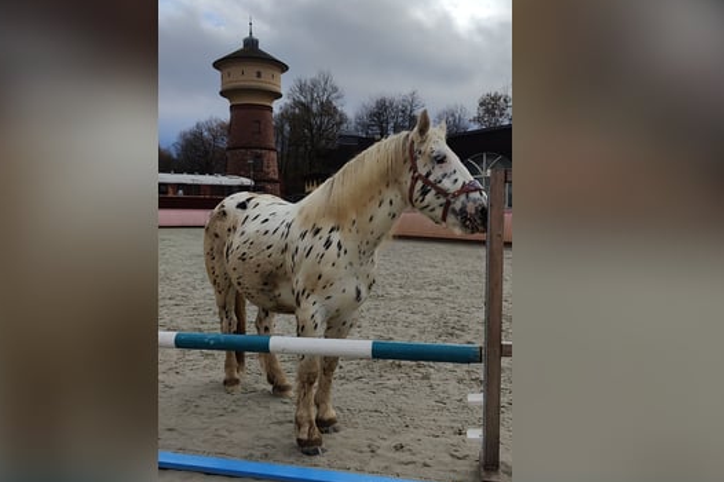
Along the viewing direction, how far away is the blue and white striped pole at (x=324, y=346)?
Around 11.5 feet
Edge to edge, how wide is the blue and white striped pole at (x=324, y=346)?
Around 0.3 feet
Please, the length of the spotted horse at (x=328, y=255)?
Around 6.9 feet
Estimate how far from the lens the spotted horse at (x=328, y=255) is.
Around 13.1 feet
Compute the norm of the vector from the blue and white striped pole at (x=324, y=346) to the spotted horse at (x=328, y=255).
Around 2.2 feet
